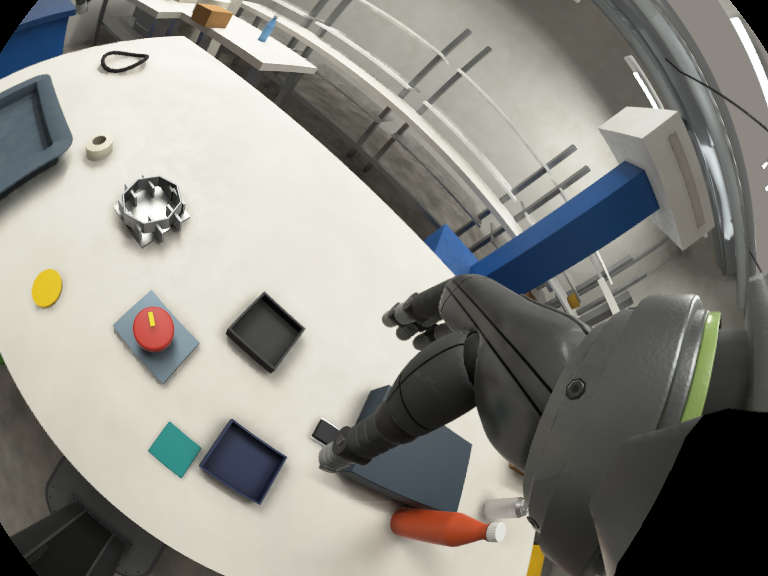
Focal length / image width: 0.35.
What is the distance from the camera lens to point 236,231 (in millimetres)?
487

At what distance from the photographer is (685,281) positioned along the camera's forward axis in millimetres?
2585

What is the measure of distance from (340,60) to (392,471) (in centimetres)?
264.7

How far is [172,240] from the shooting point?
0.382m

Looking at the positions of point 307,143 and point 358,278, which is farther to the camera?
point 307,143

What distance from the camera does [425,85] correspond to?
10.794ft

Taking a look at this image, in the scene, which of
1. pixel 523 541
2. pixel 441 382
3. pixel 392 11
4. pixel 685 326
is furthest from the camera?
pixel 392 11

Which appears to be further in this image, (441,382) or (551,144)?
(551,144)

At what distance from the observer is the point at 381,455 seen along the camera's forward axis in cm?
39.4

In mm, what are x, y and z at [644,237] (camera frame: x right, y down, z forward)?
(4658, -903, 3196)

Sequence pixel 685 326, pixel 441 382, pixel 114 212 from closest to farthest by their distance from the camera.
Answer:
pixel 685 326 < pixel 441 382 < pixel 114 212

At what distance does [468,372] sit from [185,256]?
19.68 inches

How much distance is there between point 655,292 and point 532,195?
300.8 cm

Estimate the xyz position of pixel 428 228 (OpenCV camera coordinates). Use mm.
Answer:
(515, -689, 3063)

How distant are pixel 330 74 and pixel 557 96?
3.170 metres

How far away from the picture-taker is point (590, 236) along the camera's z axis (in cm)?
121.2

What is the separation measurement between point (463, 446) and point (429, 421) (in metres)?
0.567

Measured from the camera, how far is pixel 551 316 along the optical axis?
0.062 metres

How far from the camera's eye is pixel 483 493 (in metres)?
0.556

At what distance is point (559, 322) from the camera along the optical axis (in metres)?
0.058

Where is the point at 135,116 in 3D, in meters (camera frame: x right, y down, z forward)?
(-0.645, -0.445, 0.387)

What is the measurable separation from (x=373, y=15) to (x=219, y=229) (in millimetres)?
4732

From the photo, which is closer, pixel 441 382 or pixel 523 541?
pixel 441 382
